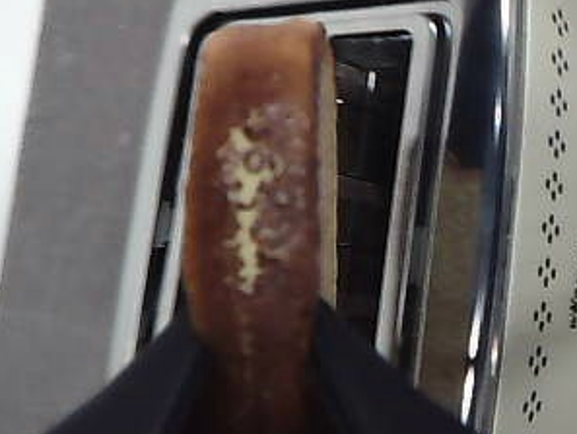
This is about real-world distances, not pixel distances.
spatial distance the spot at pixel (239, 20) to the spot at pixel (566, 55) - 11.8 centimetres
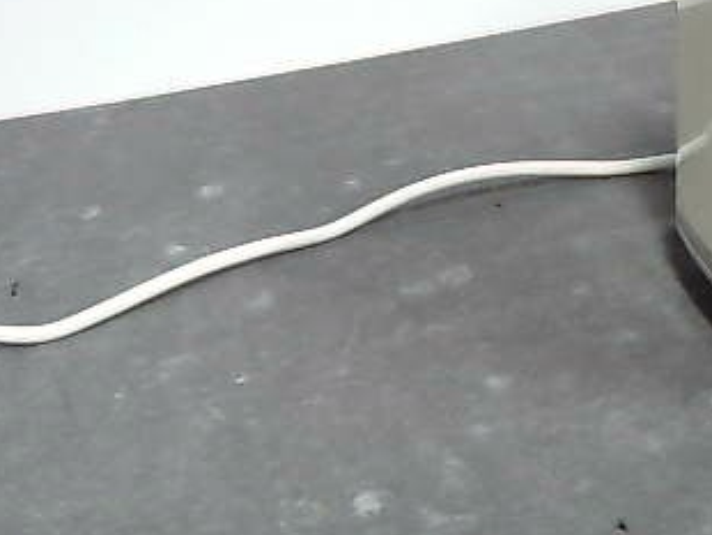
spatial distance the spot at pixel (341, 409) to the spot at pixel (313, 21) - 44.2 centimetres
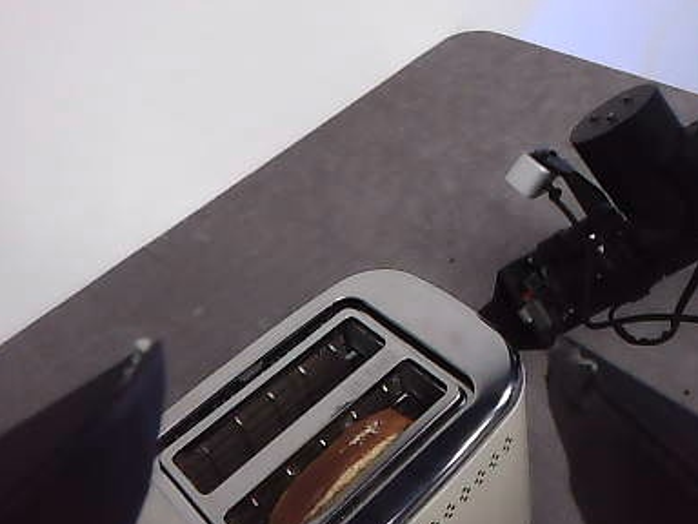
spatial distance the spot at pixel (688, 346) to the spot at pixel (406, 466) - 35.2 centimetres
